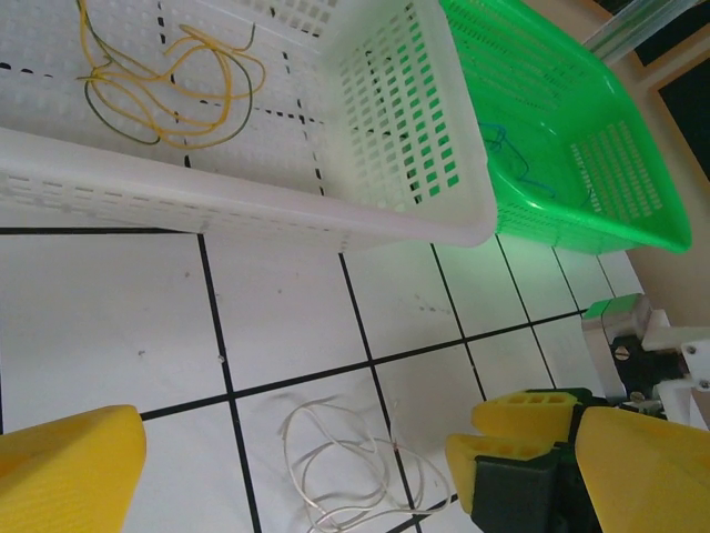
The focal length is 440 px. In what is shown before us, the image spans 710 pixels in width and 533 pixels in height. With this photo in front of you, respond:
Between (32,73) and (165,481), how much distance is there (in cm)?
22.9

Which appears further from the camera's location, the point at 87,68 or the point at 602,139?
the point at 602,139

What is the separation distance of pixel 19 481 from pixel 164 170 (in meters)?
0.110

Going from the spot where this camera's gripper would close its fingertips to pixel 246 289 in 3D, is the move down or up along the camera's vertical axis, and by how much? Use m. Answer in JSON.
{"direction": "up", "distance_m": 0.022}

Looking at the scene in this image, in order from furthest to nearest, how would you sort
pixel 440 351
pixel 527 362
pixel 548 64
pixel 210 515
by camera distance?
pixel 548 64 → pixel 527 362 → pixel 440 351 → pixel 210 515

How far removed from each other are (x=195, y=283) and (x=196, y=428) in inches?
3.10

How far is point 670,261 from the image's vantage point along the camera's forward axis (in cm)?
62.9

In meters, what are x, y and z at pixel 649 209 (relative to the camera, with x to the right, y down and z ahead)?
(0.356, -0.072, 0.522)

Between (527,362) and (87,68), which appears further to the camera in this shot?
(527,362)

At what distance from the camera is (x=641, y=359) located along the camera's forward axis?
0.602 ft

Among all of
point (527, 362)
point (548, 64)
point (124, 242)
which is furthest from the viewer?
point (548, 64)

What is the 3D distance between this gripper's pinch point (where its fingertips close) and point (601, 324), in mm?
151

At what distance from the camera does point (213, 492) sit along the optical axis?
0.710ft

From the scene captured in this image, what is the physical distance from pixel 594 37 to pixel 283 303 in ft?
2.236

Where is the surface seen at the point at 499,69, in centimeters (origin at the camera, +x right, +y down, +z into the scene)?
(17.2, -23.4, 51.1)

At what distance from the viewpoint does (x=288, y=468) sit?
24.1 centimetres

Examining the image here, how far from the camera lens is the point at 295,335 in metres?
0.275

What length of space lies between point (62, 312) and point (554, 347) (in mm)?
407

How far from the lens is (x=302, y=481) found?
243 mm

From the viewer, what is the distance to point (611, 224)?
0.367 meters

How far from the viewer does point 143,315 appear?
9.03 inches

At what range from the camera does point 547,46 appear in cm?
49.8

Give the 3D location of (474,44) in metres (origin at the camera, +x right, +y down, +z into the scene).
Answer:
(0.132, -0.244, 0.475)

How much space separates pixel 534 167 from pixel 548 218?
19.9cm

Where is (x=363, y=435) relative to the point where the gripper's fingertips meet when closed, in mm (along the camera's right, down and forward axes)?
(5, 71, 182)

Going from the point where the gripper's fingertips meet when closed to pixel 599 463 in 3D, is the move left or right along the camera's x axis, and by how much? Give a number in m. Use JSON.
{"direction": "right", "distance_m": 0.048}
